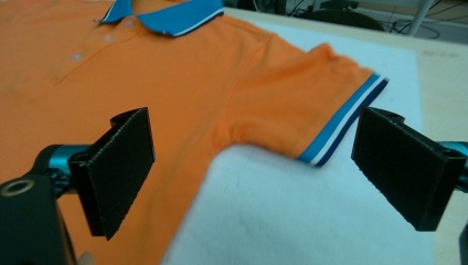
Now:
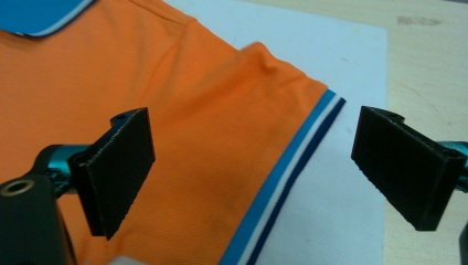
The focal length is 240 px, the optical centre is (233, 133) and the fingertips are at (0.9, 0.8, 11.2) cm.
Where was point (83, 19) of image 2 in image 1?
[199, 31]
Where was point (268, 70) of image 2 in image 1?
[332, 58]
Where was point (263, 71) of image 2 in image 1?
[328, 59]
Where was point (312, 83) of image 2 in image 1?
[363, 68]
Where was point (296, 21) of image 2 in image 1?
[347, 42]
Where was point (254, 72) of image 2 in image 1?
[320, 60]
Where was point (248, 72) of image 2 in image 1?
[316, 60]
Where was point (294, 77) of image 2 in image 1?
[350, 63]
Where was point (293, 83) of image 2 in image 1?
[349, 66]
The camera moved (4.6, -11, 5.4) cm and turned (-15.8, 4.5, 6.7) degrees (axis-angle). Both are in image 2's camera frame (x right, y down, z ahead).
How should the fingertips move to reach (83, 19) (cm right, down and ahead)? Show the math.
Same point in image 1: (199, 31)
Lens distortion: small
With the camera's turn undone = (199, 31) rotated by (15.8, -4.5, -6.7) degrees = (153, -56)
Shift in y = -56 − 19 = -75 px
Pixels from centre = -56 − 133 = -189 px
Depth = (focal length × move down − pixels from centre × move ahead) / shift = (240 × (-11) − (-189) × 5.4) / (-75) = (-2640 − (-1020.6)) / (-75) = -1619.4 / (-75) = 21.6 cm
Right of the camera = (x − centre x) × depth / focal length = (83 − 233) × 21.6 / 240 = -13.5 cm
Down from the camera = (y − centre y) × depth / focal length = (19 − 133) × 21.6 / 240 = -10.3 cm
From the fingertips = (right, down, depth) − fingertips = (-13.5, -10.3, 21.6) − (0.9, 0.8, 11.2) = (-14.4, -11.1, 10.4) cm
Between the fingers? no
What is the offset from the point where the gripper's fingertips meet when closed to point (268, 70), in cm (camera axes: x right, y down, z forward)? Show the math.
Same point in image 1: (332, 58)
Lens distortion: small
With the camera's turn undone = (332, 58) rotated by (15.8, -4.5, -6.7) degrees = (308, -32)
Shift in y = -32 − 70 = -102 px
Pixels from centre = -32 − 133 = -165 px
Depth = (focal length × move down − pixels from centre × move ahead) / shift = (240 × (-11) − (-165) × 5.4) / (-102) = (-2640 − (-891)) / (-102) = -1749 / (-102) = 17.1 cm
Right of the camera = (x − centre x) × depth / focal length = (268 − 233) × 17.1 / 240 = 2.5 cm
Down from the camera = (y − centre y) × depth / focal length = (70 − 133) × 17.1 / 240 = -4.5 cm
From the fingertips = (right, down, depth) − fingertips = (2.5, -4.5, 17.1) − (0.9, 0.8, 11.2) = (1.6, -5.3, 5.9) cm
Between the fingers? no
